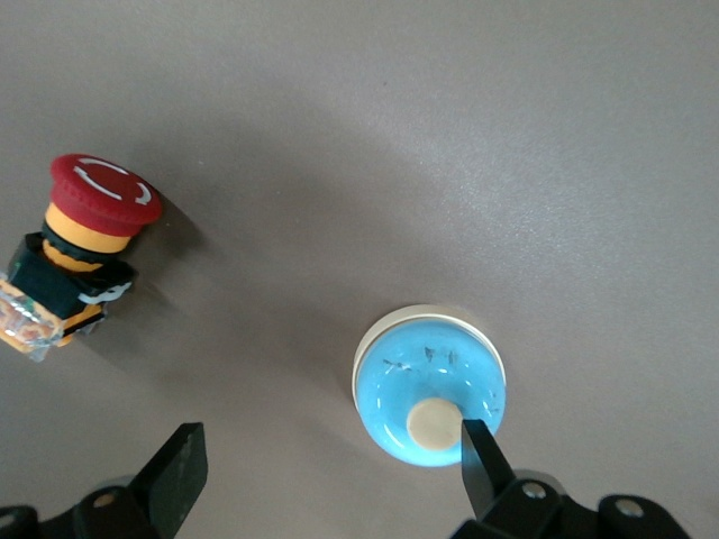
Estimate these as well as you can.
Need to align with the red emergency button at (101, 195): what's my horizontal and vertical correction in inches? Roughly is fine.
Left: 3 inches and up: 3 inches

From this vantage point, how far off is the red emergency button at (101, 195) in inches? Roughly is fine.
About 6 inches

